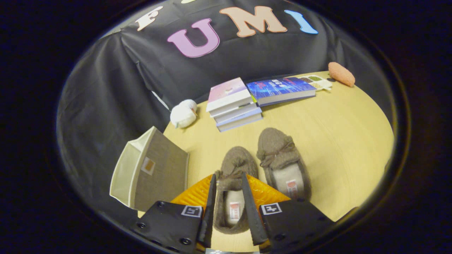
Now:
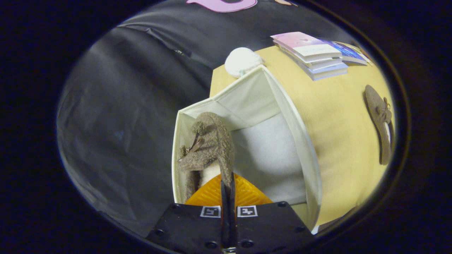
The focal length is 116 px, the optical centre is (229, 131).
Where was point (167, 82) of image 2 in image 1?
[137, 117]
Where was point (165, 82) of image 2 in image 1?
[135, 117]
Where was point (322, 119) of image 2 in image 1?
[208, 163]
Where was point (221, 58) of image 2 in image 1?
hidden
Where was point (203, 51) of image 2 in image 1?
[170, 95]
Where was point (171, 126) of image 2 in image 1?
hidden
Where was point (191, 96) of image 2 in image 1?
hidden
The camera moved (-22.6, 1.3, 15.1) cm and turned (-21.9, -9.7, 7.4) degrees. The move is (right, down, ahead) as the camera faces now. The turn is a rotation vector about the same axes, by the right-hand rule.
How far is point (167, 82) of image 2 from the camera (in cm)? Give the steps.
In image 1: (137, 117)
Lens distortion: too large to triangulate
Estimated depth ~ 44.3 cm
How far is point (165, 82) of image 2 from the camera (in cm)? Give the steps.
In image 1: (135, 117)
Lens distortion: too large to triangulate
Estimated depth ~ 43.7 cm
